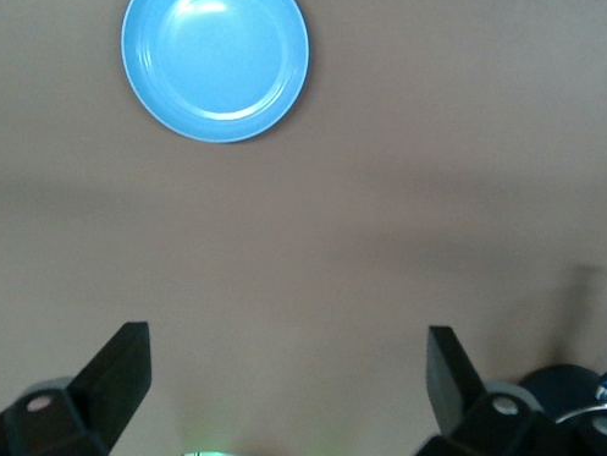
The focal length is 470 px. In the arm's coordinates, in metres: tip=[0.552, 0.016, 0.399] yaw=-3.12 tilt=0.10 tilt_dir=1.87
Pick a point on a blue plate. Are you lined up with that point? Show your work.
Blue plate: pixel (214, 40)
Spot straight below the gripper: (302, 143)
Error right in the image ≈ -0.094 m
Error up in the image ≈ 0.116 m
Image right, in the arm's axes = (cos(yaw), sin(yaw)) = (cos(-3.12), sin(-3.12)) = (-1.000, -0.022)
Image up, in the arm's axes = (-sin(yaw), cos(yaw)) = (0.022, -1.000)
Move = error right × image right + error up × image up = -0.094 × (-1.000, -0.022) + 0.116 × (0.022, -1.000) = (0.097, -0.114) m
Goal = tip + move = (0.552, 0.016) + (0.097, -0.114) = (0.649, -0.098) m
Length of the move = √(0.097² + (-0.114)²) = 0.150 m
Lined up (within 0.02 m)? 0.150 ≥ 0.02, so no
